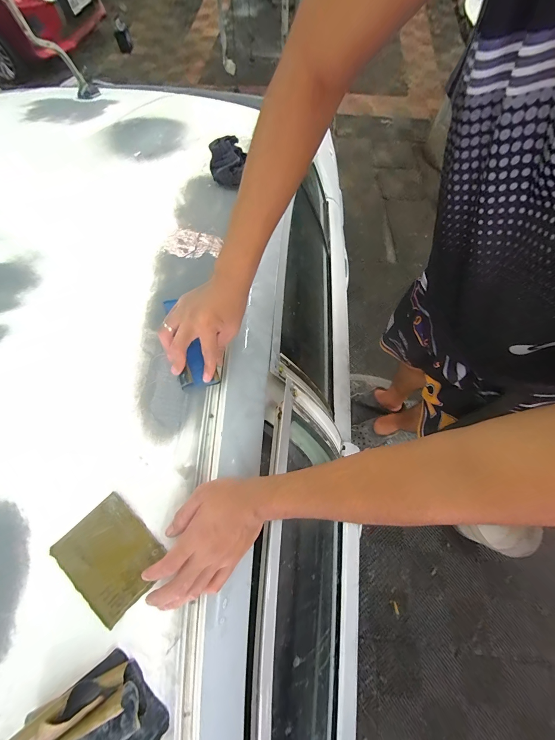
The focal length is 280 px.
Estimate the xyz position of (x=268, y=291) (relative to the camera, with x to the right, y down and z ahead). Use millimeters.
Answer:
(-17, -148, 534)

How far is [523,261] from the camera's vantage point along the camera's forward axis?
21.0cm

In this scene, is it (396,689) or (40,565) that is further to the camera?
(396,689)

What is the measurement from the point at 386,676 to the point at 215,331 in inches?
74.03

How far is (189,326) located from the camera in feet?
1.211

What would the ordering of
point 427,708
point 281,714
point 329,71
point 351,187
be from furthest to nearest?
point 351,187, point 427,708, point 281,714, point 329,71

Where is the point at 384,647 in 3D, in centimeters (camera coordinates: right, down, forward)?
(52.2, 135.1, 137.8)

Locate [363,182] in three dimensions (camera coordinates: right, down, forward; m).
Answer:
(0.684, -1.482, 2.242)

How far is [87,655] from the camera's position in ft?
1.034

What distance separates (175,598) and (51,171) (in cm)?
98.0

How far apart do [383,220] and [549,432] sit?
8.407 ft

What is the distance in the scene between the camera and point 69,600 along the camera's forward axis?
32.8 cm

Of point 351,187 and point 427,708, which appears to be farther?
point 351,187

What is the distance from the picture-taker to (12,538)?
1.123 ft

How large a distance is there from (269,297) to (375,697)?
6.157 feet

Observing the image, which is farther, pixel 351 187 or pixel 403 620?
pixel 351 187

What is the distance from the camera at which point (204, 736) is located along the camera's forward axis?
0.315 metres

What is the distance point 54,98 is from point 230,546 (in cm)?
112.7

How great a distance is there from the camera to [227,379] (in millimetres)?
427

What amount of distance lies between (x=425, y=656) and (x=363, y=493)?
5.987ft

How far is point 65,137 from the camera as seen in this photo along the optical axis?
0.669 m

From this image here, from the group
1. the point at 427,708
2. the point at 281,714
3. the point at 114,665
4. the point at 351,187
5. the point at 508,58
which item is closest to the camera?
the point at 508,58

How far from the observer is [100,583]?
0.336 m
